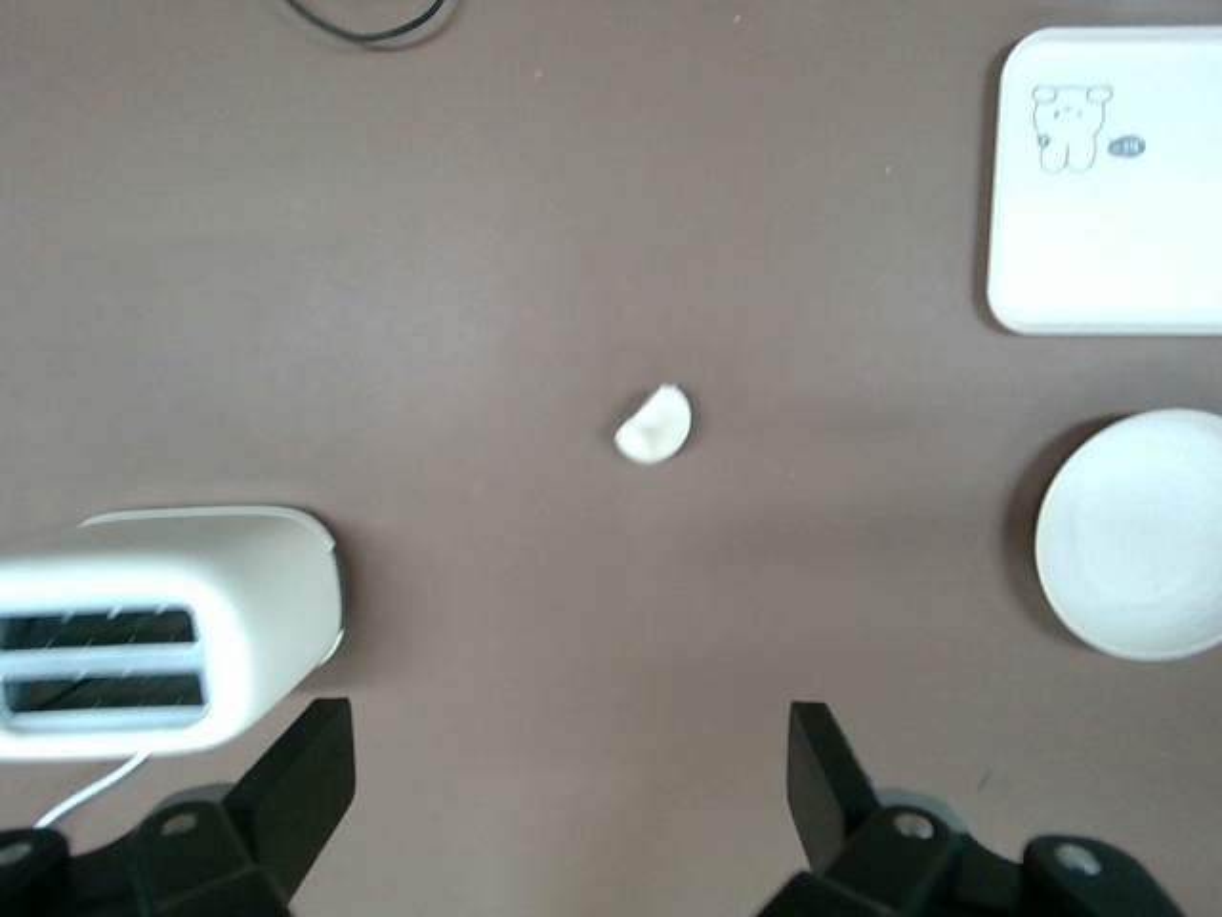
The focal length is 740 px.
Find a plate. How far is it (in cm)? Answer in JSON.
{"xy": [1131, 514], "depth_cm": 59.3}
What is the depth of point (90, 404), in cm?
59.3
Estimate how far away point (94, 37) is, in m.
0.558
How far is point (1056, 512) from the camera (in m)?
0.589
